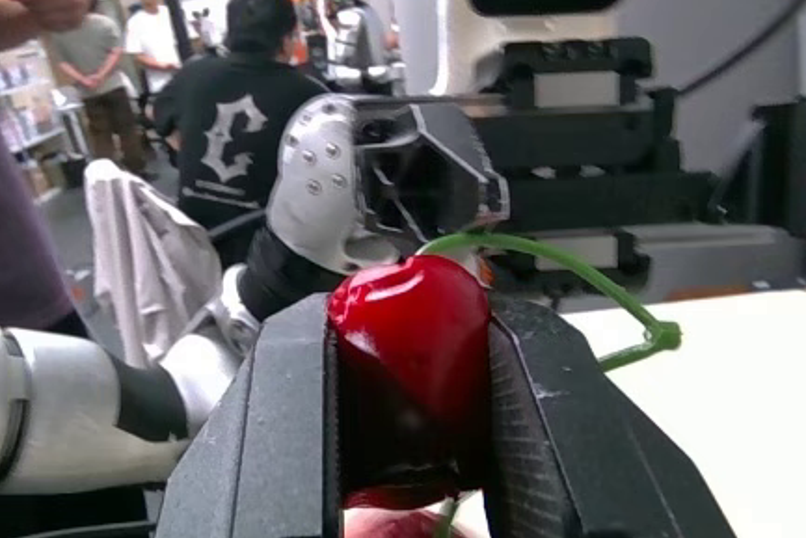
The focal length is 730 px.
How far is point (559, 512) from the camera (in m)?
0.061
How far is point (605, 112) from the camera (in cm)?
16.8
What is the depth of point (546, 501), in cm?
6.4
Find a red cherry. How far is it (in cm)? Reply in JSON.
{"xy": [412, 319], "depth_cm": 8.3}
